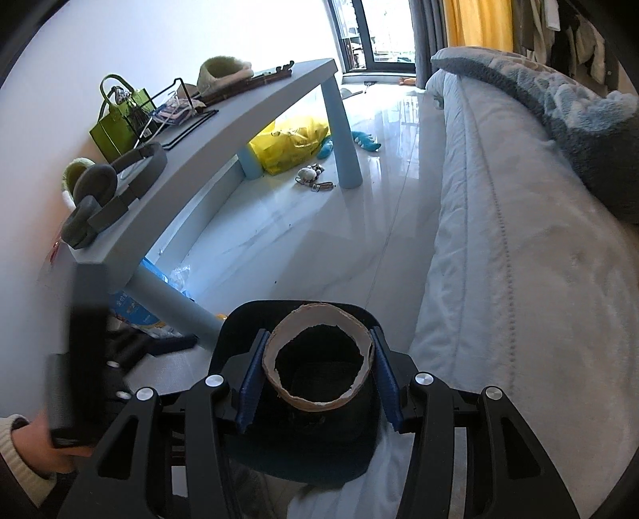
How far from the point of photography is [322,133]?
0.976 metres

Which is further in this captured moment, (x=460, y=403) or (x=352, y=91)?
(x=352, y=91)

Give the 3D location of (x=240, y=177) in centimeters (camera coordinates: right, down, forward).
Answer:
(-35.4, -41.0, 100.6)

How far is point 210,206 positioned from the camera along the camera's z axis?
90.9 centimetres

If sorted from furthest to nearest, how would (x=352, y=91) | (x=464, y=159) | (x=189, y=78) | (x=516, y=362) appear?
1. (x=352, y=91)
2. (x=189, y=78)
3. (x=464, y=159)
4. (x=516, y=362)

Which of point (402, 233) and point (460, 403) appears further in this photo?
point (402, 233)

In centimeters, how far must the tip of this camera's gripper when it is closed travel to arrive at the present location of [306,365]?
43.5

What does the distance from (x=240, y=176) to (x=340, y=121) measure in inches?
21.88

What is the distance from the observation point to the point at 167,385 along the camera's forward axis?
22.24 inches

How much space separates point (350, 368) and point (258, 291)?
343mm

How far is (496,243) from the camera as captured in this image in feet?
0.455

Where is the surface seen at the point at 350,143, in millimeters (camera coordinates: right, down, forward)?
(98, -399, 704)

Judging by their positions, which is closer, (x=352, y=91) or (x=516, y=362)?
(x=516, y=362)

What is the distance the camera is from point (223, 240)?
83.8 cm

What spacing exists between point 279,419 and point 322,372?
0.461 feet

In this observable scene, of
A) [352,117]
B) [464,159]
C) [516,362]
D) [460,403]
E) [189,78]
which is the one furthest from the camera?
[352,117]

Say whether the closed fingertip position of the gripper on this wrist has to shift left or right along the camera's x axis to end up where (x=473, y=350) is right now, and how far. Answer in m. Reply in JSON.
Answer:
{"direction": "right", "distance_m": 0.093}

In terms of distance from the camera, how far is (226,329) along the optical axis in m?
0.316

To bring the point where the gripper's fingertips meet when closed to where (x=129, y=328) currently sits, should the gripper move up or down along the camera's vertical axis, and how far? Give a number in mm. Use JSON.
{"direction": "down", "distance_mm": 22}

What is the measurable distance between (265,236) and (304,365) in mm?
445

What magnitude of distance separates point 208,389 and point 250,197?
966 mm

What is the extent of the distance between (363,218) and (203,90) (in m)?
0.581

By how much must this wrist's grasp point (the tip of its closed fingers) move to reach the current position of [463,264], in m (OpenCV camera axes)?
(0.125, -0.041, 0.059)

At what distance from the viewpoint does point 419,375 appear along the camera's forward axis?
0.075 metres

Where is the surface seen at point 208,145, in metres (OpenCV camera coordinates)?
(-0.148, -0.166, 0.275)

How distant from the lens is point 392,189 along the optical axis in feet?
2.566

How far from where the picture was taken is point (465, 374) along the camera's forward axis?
0.119 m
